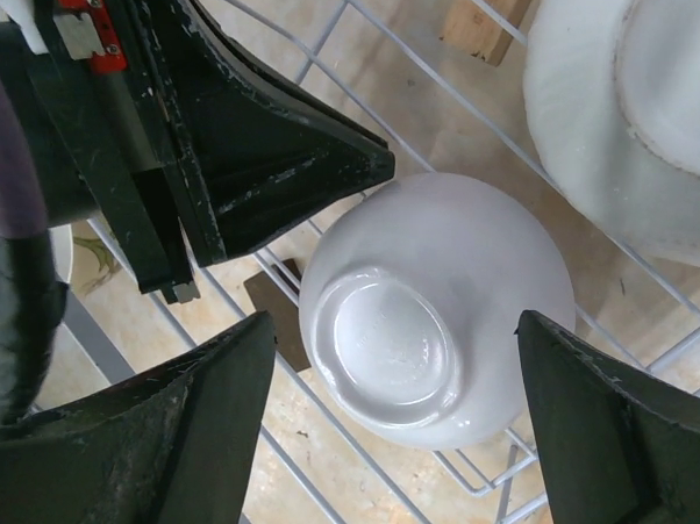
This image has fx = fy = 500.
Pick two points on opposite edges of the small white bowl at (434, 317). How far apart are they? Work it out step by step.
Physical size ≈ 10.0 cm
Opposite edges: (363, 425), (501, 192)
Size in pixels = √((501 - 363)² + (425 - 192)²) = 271 px
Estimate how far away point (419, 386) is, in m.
0.169
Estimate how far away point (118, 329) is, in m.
0.374
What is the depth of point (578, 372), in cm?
9.9
